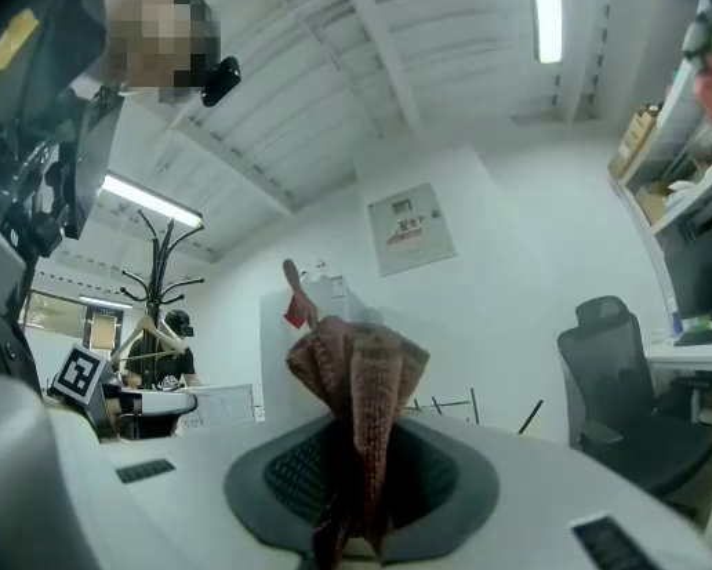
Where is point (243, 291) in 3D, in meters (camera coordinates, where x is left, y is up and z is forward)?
(1.316, -0.066, 2.285)

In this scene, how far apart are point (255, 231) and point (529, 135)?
10.067 feet

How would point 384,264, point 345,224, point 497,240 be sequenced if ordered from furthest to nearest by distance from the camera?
1. point 345,224
2. point 384,264
3. point 497,240

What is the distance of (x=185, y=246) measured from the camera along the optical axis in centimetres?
254.8

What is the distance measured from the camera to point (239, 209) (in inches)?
88.69

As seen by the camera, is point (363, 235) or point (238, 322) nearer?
point (363, 235)

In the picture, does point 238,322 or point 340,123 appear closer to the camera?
point 340,123

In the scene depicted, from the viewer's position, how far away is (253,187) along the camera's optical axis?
1832 millimetres

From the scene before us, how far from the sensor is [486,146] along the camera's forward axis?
141.3cm

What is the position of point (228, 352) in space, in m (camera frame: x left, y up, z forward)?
(1.508, -0.769, 2.162)

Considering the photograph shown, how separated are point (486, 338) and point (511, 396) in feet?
1.068

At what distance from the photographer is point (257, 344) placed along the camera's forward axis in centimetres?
195.9

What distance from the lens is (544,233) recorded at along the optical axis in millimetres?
1066

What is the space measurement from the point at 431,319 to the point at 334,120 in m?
1.737

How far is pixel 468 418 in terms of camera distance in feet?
2.745

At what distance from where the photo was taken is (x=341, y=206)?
191.4 centimetres

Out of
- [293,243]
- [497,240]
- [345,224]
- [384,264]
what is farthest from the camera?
[293,243]

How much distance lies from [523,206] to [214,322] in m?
3.451

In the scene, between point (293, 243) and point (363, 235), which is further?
point (293, 243)

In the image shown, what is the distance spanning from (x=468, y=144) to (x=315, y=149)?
4.276ft

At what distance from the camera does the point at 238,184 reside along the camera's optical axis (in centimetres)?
193.0

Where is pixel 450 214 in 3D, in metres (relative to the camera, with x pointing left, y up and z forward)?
(-0.579, 0.443, 1.195)

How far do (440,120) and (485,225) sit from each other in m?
1.094
